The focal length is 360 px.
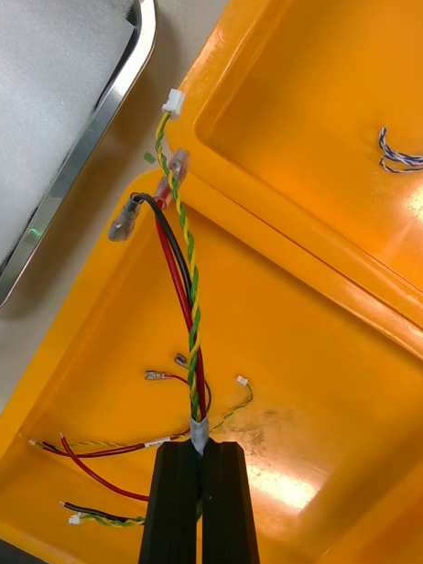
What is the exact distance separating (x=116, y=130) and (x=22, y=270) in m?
0.117

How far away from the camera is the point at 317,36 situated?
0.740 ft

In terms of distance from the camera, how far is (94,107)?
229mm

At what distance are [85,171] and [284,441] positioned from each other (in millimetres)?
273

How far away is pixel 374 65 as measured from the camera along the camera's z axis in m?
0.230

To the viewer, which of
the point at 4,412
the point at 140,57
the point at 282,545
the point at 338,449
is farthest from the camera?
the point at 282,545

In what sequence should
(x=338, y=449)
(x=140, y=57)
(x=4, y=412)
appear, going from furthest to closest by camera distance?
(x=338, y=449) → (x=4, y=412) → (x=140, y=57)

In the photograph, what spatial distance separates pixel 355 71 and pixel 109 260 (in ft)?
0.645

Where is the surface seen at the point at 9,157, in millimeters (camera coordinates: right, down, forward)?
(-140, -86, 244)

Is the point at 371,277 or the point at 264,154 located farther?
the point at 264,154

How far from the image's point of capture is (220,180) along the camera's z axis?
0.624 feet

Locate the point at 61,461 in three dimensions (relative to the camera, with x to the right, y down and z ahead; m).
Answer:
(-0.137, 0.165, 0.327)

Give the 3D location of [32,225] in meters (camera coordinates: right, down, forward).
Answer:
(-0.119, -0.038, 0.236)

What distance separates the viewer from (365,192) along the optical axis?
253 mm

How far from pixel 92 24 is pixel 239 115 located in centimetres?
10.8

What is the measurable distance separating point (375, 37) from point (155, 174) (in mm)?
168

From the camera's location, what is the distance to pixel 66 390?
304 mm

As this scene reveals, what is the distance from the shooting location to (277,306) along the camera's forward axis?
0.913 ft

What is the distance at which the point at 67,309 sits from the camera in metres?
0.213

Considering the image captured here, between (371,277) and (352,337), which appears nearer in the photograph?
(371,277)

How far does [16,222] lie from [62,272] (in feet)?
0.160

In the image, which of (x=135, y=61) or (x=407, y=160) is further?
(x=407, y=160)

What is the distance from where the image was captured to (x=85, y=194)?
261mm
